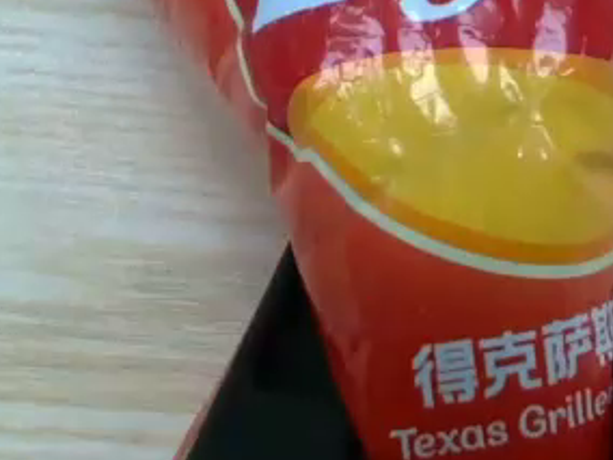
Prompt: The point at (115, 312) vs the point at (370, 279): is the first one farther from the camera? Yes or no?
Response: Yes

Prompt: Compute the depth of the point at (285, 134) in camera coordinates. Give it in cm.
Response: Somewhere near 7.2 cm.

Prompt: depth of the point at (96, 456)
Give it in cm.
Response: The depth is 17.9 cm.

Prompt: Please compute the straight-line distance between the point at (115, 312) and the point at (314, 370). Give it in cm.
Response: Around 10.8 cm.

